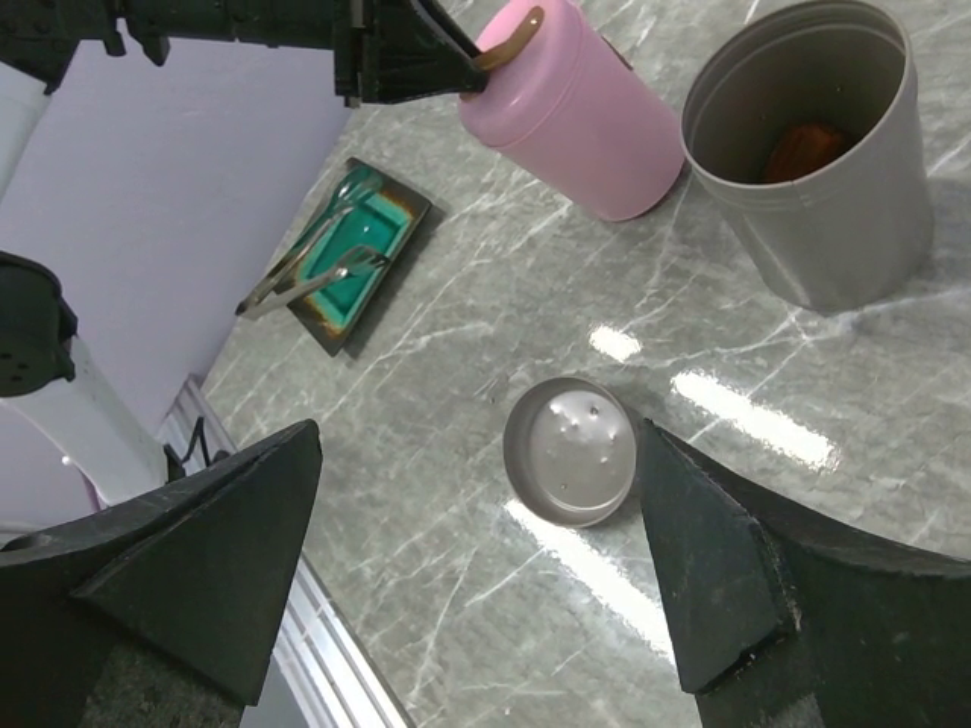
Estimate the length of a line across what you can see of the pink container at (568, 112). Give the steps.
Real span ≈ 18.7 cm
Edges: (484, 30), (655, 202)
Span in pixels = sqrt((655 - 484)^2 + (202 - 30)^2) = 243 px
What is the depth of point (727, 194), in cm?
29.8
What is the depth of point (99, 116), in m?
0.713
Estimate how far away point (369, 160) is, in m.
0.802
